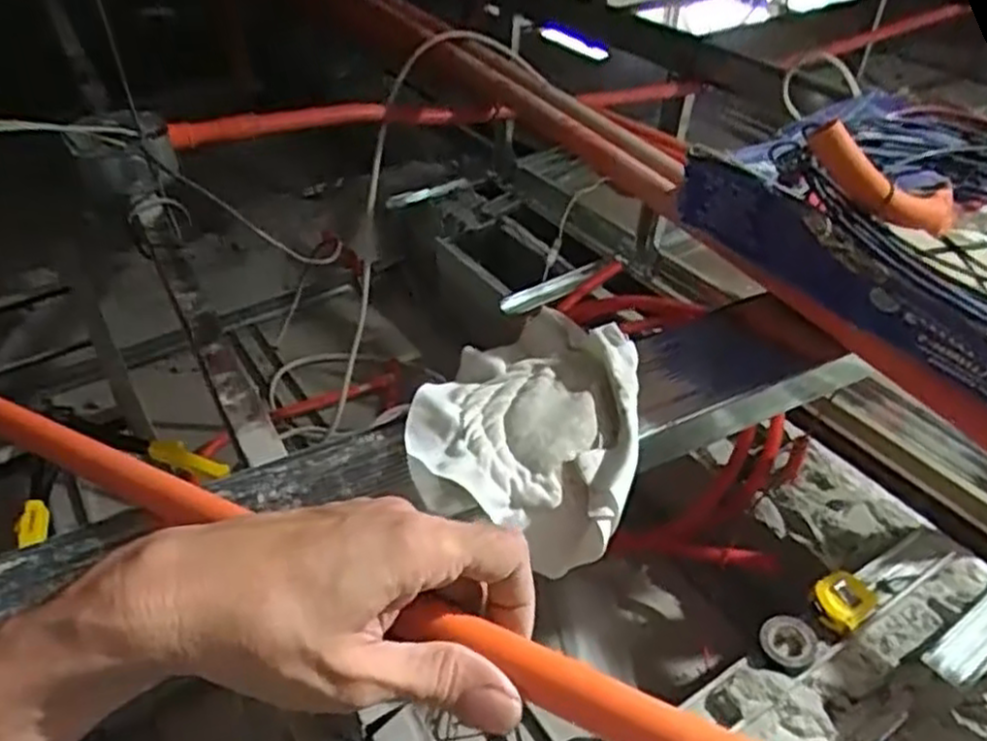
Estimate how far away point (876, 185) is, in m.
0.43
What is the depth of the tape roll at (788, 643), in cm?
81.3
